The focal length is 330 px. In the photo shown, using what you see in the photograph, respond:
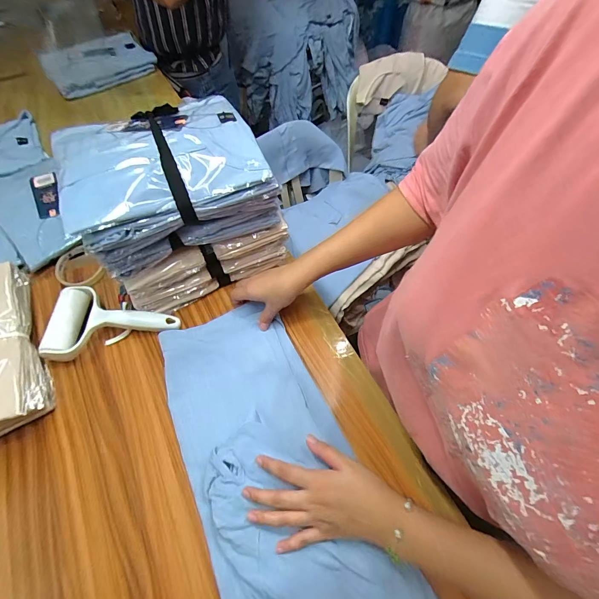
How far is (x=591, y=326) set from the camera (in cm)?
17.0

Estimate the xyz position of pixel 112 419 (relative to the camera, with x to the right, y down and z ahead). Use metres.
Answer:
(-0.260, 0.166, 0.458)

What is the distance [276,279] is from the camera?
47.3cm

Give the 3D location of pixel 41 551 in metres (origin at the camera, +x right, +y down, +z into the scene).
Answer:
(-0.306, 0.298, 0.392)

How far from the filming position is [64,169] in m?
0.408

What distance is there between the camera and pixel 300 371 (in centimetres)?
48.9

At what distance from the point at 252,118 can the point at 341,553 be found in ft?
5.525

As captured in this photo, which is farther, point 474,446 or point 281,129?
point 281,129

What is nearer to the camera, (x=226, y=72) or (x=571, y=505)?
(x=571, y=505)

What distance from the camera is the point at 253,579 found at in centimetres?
35.1

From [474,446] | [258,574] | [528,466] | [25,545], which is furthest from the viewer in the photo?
[25,545]

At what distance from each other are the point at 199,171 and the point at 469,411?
0.391 metres

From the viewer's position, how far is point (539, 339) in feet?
0.633

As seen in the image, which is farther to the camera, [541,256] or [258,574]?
[258,574]

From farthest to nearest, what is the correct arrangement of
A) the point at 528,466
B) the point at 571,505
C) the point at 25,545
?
the point at 25,545 → the point at 528,466 → the point at 571,505

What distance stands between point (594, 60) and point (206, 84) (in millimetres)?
1154

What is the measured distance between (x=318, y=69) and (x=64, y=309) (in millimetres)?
1466

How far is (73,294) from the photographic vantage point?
520 mm

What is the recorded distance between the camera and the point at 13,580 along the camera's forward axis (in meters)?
0.380

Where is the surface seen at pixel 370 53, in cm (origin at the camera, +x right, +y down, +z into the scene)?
(50.3, -173.1, 233.0)

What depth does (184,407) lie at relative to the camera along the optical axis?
0.455 m

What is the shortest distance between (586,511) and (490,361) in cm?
8.6

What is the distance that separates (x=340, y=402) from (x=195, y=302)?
283 millimetres
